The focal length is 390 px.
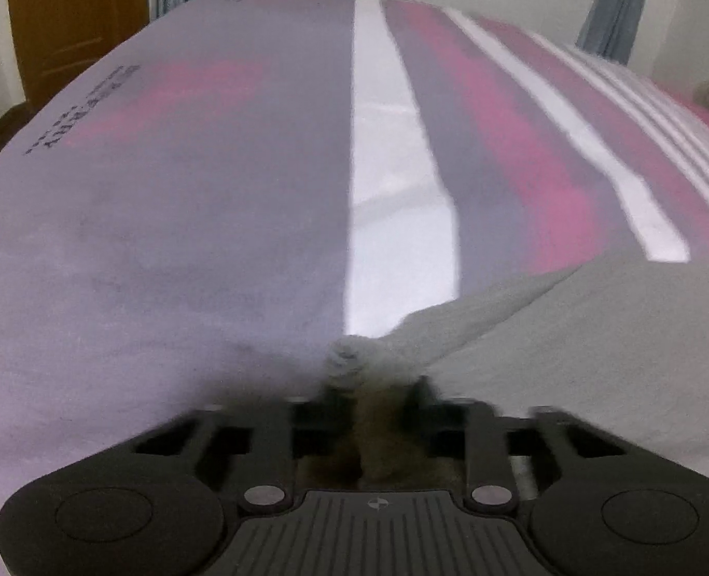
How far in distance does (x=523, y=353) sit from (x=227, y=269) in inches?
5.23

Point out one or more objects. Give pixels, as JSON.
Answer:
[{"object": "wooden door", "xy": [78, 10]}]

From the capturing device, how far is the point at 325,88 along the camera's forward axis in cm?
29.2

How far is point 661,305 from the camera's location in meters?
0.18

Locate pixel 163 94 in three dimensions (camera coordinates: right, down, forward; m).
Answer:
(-0.164, -0.163, 0.270)

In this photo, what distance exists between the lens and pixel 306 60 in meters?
0.34

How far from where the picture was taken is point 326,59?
344 millimetres

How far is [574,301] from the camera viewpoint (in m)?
0.17

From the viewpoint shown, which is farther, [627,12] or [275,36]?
[627,12]

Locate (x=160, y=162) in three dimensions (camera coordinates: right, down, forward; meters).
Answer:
(-0.121, -0.077, 0.209)

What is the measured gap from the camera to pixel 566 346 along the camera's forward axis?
15.5 centimetres

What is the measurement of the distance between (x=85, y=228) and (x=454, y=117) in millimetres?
274

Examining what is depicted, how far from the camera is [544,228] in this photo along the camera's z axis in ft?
0.69

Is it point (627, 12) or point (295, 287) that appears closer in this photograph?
point (295, 287)

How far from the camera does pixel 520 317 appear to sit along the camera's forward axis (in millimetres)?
163

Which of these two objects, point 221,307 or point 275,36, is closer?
point 221,307

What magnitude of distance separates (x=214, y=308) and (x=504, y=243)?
0.15 m

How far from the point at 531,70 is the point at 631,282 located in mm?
394
